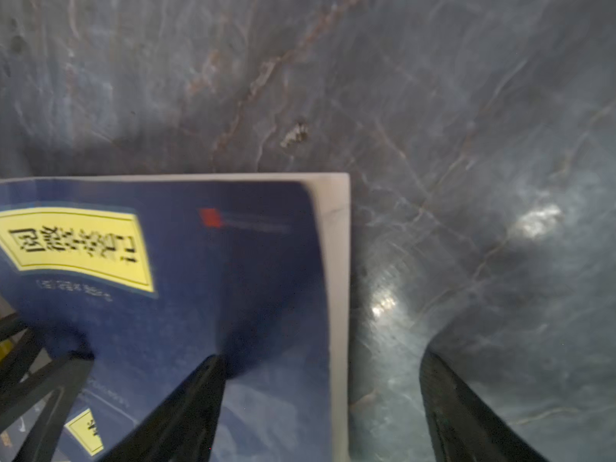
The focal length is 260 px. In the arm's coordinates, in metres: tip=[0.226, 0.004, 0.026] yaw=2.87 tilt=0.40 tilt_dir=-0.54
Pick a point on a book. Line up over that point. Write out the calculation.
Book: at (155, 273)
Spot straight below the gripper: (332, 341)
Gap right in the picture ~ -0.070 m
Gap up in the picture ~ 0.026 m
Picture right, in the arm's axes = (cos(yaw), sin(yaw)) = (cos(2.87), sin(2.87)) = (-0.963, 0.268)
Picture up, in the arm's axes = (-sin(yaw), cos(yaw)) = (-0.268, -0.963)
Move = gap right * picture right + gap up * picture up = -0.070 * (-0.963, 0.268) + 0.026 * (-0.268, -0.963) = (0.060, -0.044) m
Target = tip + move = (0.226, 0.004) + (0.060, -0.044) = (0.286, -0.040) m
Length of the move = sqrt(0.060**2 + (-0.044)**2) = 0.074 m
Lined up to begin with (within 0.02 m)? 0.074 >= 0.02, so no
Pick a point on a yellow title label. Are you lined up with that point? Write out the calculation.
Yellow title label: at (91, 243)
Spot straight below the gripper: (332, 341)
Gap right in the picture ~ -0.102 m
Gap up in the picture ~ 0.034 m
Picture right, in the arm's axes = (cos(yaw), sin(yaw)) = (cos(2.87), sin(2.87)) = (-0.963, 0.268)
Picture up, in the arm's axes = (-sin(yaw), cos(yaw)) = (-0.268, -0.963)
Move = gap right * picture right + gap up * picture up = -0.102 * (-0.963, 0.268) + 0.034 * (-0.268, -0.963) = (0.089, -0.060) m
Target = tip + move = (0.226, 0.004) + (0.089, -0.060) = (0.315, -0.056) m
Length of the move = sqrt(0.089**2 + (-0.060)**2) = 0.107 m
Lined up (within 0.02 m)? 0.107 >= 0.02, so no
